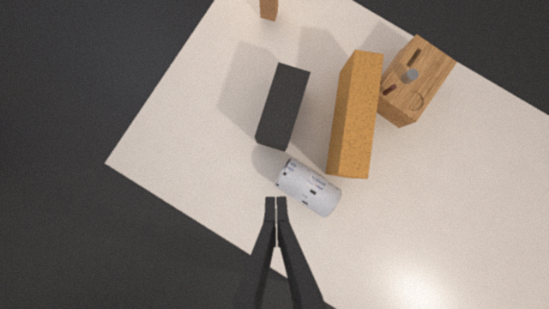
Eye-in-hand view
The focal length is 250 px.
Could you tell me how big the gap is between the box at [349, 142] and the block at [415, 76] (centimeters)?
approx. 0.7 centimetres
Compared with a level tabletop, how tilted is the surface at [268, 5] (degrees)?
approx. 90°
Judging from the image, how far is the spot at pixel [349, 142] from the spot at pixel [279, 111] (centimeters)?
approx. 13.5 centimetres
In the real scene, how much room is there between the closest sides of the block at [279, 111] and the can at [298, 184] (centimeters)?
approx. 1.7 centimetres
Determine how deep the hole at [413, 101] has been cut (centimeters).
approx. 0.4 centimetres
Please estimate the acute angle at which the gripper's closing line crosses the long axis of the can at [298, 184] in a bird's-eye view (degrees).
approx. 34°
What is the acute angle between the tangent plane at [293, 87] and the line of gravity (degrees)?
approx. 90°
